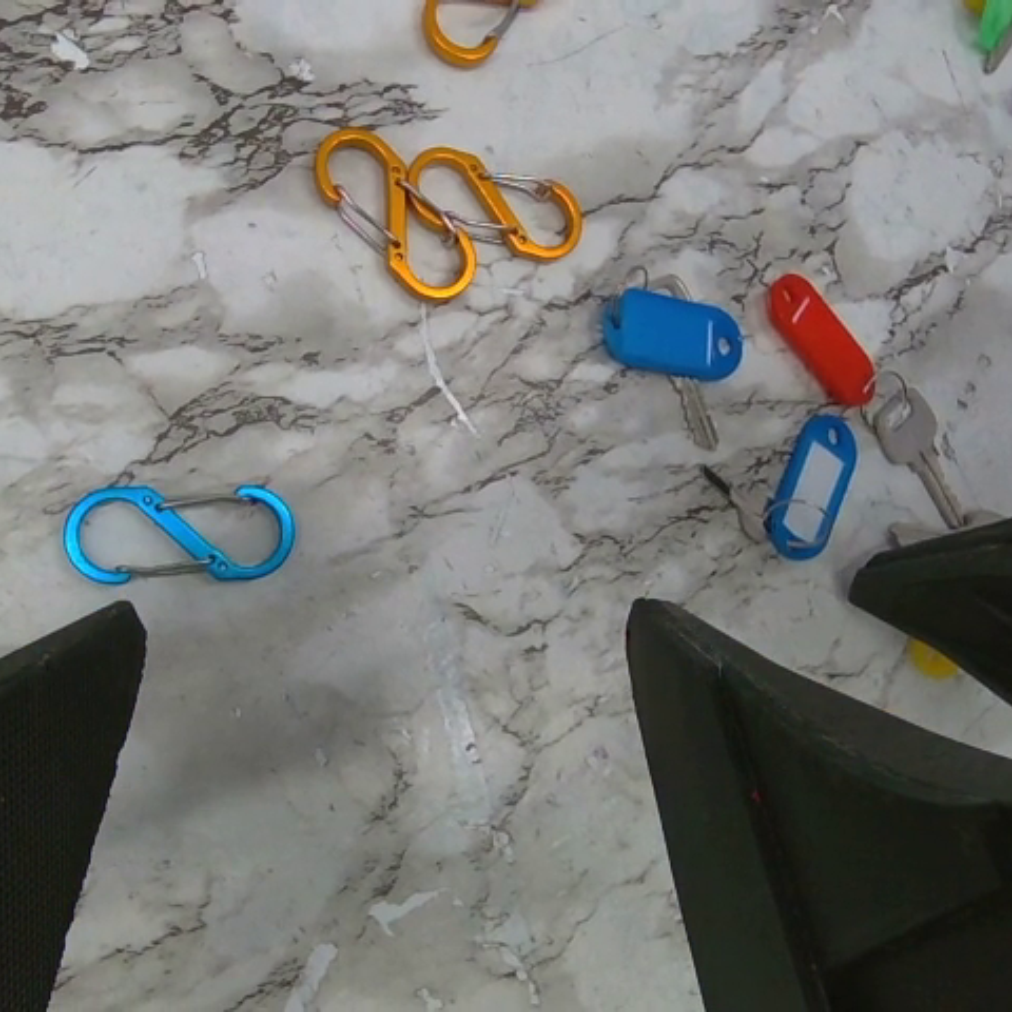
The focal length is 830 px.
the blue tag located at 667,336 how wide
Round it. Maybe 2 centimeters.
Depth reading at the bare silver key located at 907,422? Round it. 27 centimeters from the camera.
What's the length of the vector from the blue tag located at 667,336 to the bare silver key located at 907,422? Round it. 10 centimeters or so.
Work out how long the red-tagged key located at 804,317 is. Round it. I'd put the red-tagged key located at 804,317 at 5 centimeters.
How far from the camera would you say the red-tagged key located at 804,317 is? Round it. It's roughly 25 centimeters from the lens.
